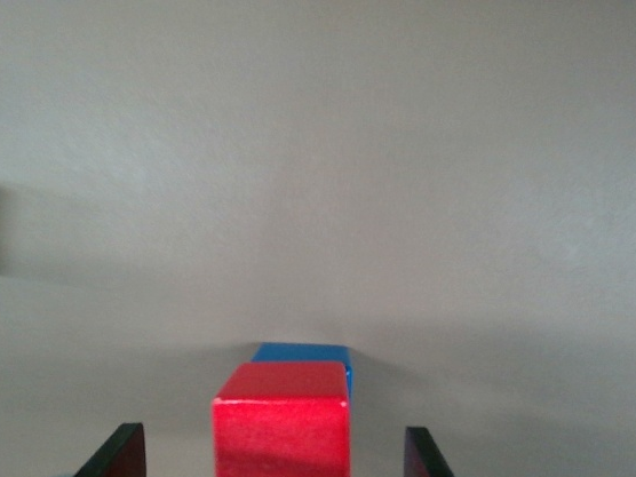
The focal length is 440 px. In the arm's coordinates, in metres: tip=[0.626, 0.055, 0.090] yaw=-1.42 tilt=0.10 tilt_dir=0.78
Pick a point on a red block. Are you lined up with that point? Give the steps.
Red block: pixel (278, 412)
Going straight down, the gripper lands at: (279, 437)
Offset right in the image ~ 0.001 m
Offset up in the image ~ 0.011 m
Image right, in the arm's axes = (cos(yaw), sin(yaw)) = (cos(-1.42), sin(-1.42)) = (0.150, -0.989)
Image up, in the arm's axes = (-sin(yaw), cos(yaw)) = (0.989, 0.150)
Move = offset right * image right + offset up * image up = 0.001 * (0.150, -0.989) + 0.011 * (0.989, 0.150) = (0.011, 0.001) m
Target = tip + move = (0.626, 0.055) + (0.011, 0.001) = (0.637, 0.056) m
Length of the move = sqrt(0.011**2 + 0.001**2) = 0.011 m
Lined up (within 0.02 m)? 0.011 < 0.02, so yes
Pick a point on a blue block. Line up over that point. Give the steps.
Blue block: pixel (271, 351)
Going straight down, the gripper lands at: (279, 437)
Offset right in the image ~ -0.013 m
Offset up in the image ~ 0.016 m
Image right, in the arm's axes = (cos(yaw), sin(yaw)) = (cos(-1.42), sin(-1.42)) = (0.150, -0.989)
Image up, in the arm's axes = (-sin(yaw), cos(yaw)) = (0.989, 0.150)
Move = offset right * image right + offset up * image up = -0.013 * (0.150, -0.989) + 0.016 * (0.989, 0.150) = (0.014, 0.015) m
Target = tip + move = (0.626, 0.055) + (0.014, 0.015) = (0.640, 0.070) m
Length of the move = sqrt(0.014**2 + 0.015**2) = 0.021 m
Lined up already (within 0.02 m)? 0.021 >= 0.02, so no
